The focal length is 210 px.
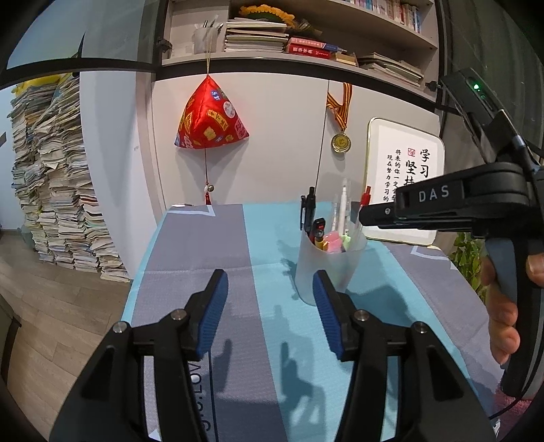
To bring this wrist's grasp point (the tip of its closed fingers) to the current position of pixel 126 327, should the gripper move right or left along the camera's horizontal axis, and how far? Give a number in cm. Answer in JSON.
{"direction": "left", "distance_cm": 5.8}

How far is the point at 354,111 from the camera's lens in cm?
55.2

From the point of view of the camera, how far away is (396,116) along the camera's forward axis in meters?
0.565

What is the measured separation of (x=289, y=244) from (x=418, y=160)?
31.2 centimetres

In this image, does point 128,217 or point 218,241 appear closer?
point 218,241

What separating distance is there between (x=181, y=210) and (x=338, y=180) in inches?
20.06

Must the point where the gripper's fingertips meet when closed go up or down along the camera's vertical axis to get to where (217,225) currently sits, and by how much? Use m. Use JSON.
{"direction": "up", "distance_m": 0.029}

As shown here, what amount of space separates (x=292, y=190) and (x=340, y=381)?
23.22 inches

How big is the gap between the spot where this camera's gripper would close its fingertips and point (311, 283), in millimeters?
118

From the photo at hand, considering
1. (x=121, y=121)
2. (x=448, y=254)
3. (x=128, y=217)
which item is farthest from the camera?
(x=448, y=254)

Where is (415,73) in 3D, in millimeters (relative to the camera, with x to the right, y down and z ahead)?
(605, -634, 558)

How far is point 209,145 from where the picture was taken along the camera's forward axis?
19.08 inches

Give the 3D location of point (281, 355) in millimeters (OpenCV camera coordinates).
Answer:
(9, 143, 191)

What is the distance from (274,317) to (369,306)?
13.2 cm

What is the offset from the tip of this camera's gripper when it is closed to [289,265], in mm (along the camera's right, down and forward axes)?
(24, 31, 179)

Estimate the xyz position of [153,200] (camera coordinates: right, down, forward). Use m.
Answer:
(-0.385, -0.069, 0.589)

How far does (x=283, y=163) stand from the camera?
0.628m

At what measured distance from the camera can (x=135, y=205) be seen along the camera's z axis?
0.567 metres

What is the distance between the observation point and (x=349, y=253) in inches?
7.83

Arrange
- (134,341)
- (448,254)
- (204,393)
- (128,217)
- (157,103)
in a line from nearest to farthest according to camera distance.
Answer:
(134,341), (204,393), (157,103), (128,217), (448,254)

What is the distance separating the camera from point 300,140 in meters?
0.594

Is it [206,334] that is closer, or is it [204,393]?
[206,334]

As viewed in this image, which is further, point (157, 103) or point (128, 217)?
point (128, 217)

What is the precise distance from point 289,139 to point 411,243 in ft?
1.436

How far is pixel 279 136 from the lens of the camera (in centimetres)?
57.9

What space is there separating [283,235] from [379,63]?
0.779 m

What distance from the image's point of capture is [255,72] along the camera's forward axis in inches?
18.63
